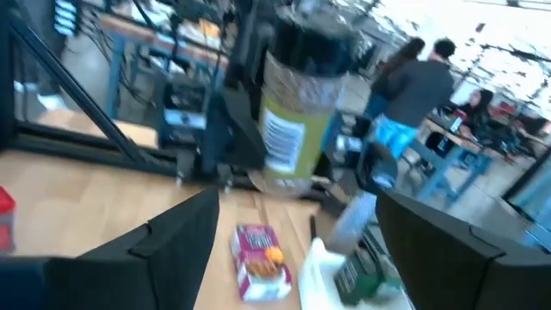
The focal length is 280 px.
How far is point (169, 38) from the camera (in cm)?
162.3
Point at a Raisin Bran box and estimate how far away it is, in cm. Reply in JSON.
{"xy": [264, 282], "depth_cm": 41.7}
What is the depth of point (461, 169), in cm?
349.4
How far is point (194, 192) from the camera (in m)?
0.59
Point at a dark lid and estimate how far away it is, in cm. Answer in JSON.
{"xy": [312, 47], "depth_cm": 13.5}
